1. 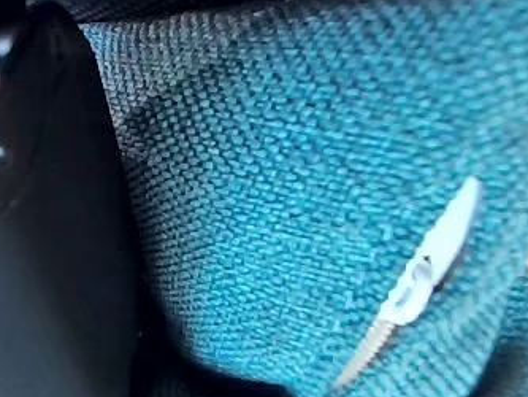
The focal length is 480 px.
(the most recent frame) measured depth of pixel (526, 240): 7 centimeters
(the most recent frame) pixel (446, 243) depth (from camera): 7 centimeters
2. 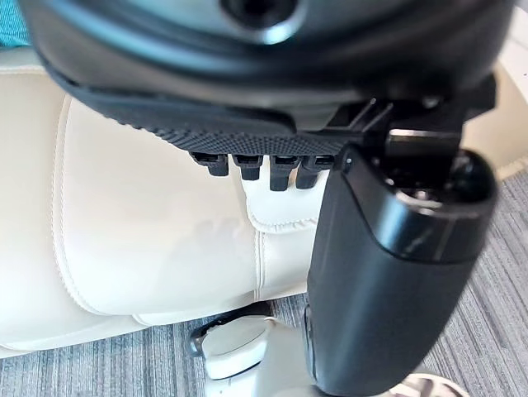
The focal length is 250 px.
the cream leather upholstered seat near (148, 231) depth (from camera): 22 centimeters
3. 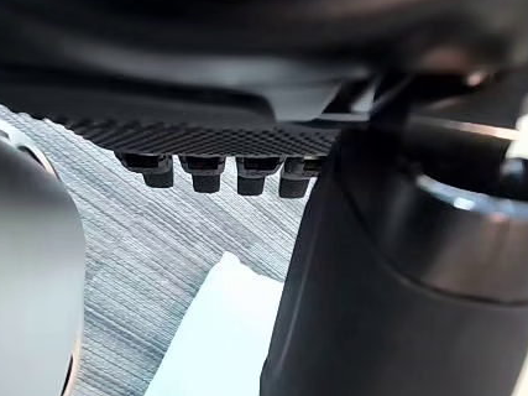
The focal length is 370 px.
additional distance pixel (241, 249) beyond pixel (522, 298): 61 centimeters
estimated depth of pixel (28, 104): 6 centimeters
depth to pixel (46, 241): 12 centimeters
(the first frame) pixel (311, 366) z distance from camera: 7 centimeters
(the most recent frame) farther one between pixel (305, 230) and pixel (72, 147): pixel (72, 147)
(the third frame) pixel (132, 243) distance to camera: 56 centimeters
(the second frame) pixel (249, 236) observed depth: 22 centimeters
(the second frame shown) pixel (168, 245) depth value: 22 centimeters
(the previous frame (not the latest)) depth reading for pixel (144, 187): 23 centimeters
